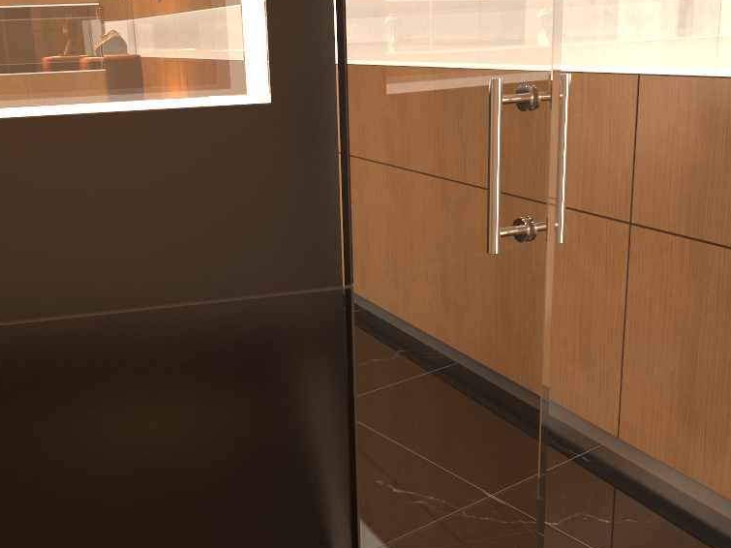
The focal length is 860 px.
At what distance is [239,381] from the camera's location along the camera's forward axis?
2.39 m

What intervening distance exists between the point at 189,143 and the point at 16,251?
51 cm

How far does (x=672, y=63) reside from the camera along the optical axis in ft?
9.24

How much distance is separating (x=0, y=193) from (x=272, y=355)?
0.84 m

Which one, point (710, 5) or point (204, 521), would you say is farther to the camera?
point (710, 5)

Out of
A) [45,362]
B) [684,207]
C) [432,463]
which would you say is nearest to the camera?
[432,463]

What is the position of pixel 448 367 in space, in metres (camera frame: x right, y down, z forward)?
(0.19, 0.21, 1.95)

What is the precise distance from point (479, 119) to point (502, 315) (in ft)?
1.28

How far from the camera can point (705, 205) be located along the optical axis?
9.12 ft

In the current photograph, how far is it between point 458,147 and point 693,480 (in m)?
1.88

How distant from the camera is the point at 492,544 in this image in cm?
189

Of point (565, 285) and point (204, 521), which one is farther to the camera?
point (565, 285)

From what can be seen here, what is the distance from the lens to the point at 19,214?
6.91 ft

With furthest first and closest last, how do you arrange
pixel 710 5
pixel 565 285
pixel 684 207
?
1. pixel 565 285
2. pixel 684 207
3. pixel 710 5

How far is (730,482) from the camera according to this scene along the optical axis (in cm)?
286

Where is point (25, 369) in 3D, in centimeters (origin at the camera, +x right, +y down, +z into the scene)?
(-89, 25, 221)

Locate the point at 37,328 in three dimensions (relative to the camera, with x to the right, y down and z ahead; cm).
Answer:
(-85, 14, 219)

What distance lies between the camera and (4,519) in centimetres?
230

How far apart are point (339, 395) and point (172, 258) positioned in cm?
63

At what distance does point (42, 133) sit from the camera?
6.81ft

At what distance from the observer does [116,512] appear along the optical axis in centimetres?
238

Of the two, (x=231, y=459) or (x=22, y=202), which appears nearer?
(x=22, y=202)

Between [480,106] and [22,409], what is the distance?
1.43 m
